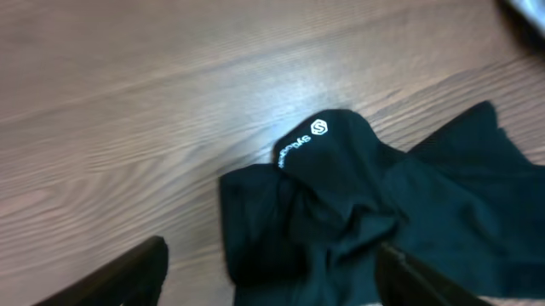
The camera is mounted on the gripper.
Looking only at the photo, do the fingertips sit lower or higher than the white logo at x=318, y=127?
Lower.
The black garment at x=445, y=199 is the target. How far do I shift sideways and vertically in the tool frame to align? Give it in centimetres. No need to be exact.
20 cm right; 12 cm down.
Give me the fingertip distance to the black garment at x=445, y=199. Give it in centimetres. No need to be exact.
30 cm.
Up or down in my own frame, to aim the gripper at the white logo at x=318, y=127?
Down.
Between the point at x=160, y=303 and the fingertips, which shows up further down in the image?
The point at x=160, y=303.
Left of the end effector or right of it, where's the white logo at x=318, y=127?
Right.
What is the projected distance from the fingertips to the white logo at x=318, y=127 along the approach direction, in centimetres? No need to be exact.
22 cm.
